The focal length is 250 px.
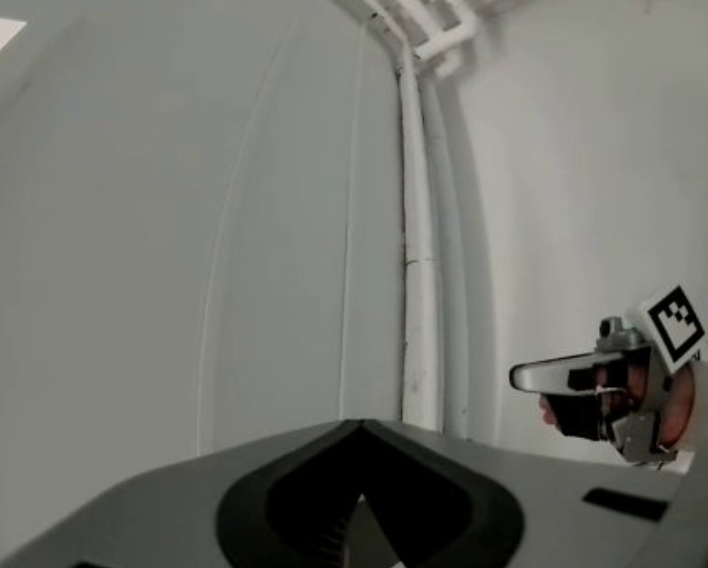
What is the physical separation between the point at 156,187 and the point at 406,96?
45.45 inches

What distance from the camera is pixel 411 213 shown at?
0.834m

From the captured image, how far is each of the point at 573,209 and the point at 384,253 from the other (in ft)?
2.831

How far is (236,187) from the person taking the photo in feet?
1.571

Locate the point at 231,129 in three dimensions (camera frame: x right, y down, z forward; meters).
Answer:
(-0.272, -0.349, 0.489)

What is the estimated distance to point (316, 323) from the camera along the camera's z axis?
556mm

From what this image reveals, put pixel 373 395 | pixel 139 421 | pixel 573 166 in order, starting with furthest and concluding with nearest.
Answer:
pixel 573 166 → pixel 373 395 → pixel 139 421

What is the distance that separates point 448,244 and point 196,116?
3.074ft

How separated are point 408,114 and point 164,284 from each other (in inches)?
44.36

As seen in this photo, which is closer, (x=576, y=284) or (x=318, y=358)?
(x=318, y=358)

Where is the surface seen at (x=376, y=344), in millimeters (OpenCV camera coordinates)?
(63, 169, 683)

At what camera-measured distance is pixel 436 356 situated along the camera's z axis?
69.5 centimetres

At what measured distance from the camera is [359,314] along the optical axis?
659 mm

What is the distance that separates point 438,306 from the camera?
30.14 inches

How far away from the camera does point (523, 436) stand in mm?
790

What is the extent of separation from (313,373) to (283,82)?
800 millimetres

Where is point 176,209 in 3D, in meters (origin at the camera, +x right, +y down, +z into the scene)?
(-0.313, -0.136, 0.387)

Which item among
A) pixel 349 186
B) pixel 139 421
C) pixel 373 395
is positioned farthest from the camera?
pixel 349 186

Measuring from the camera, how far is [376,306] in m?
0.711

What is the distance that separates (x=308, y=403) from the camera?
19.50 inches

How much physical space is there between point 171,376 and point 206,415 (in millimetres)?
87

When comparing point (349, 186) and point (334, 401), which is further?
point (349, 186)

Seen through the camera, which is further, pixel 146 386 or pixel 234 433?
pixel 234 433
